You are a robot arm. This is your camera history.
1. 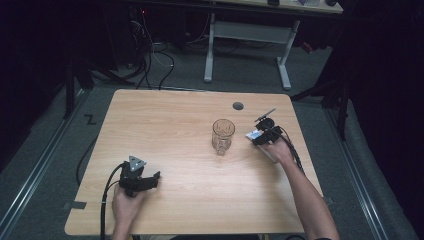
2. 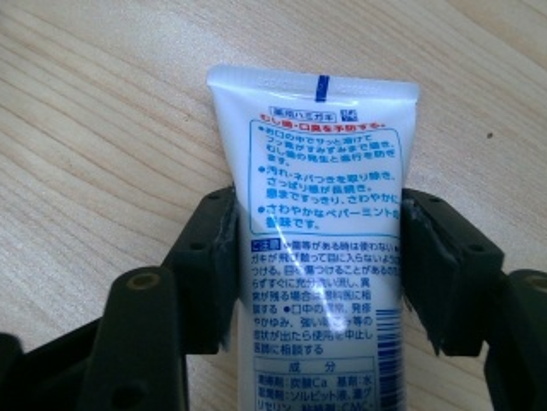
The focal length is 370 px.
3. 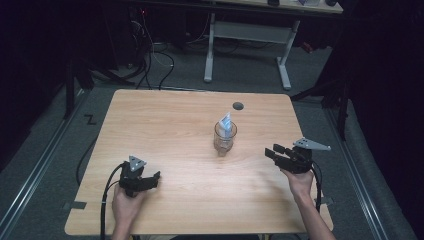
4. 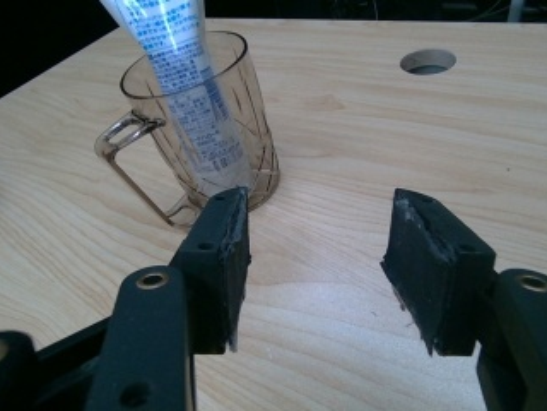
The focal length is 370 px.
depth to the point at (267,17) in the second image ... 11.7 cm
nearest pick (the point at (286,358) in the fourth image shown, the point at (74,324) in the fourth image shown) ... The point at (286,358) in the fourth image shown
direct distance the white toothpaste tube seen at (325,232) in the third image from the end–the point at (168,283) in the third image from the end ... 3.2 cm
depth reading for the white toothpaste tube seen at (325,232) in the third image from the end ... 7.5 cm
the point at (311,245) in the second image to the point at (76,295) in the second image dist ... 7.4 cm
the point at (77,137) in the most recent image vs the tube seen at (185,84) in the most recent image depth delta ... 19.5 cm
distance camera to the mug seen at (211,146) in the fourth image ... 21.9 cm
